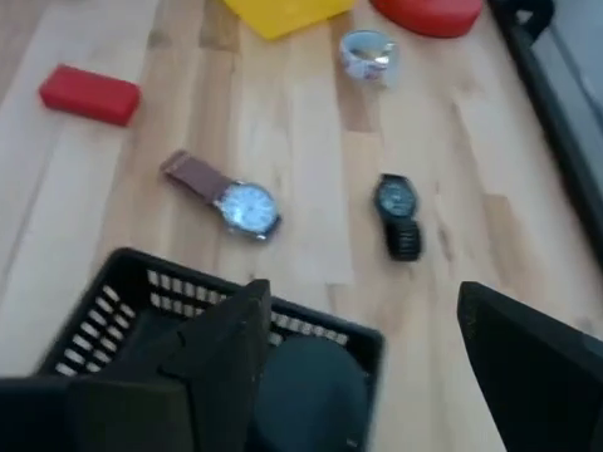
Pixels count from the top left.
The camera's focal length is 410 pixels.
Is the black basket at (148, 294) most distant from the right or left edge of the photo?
right

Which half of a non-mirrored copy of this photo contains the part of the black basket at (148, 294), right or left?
left

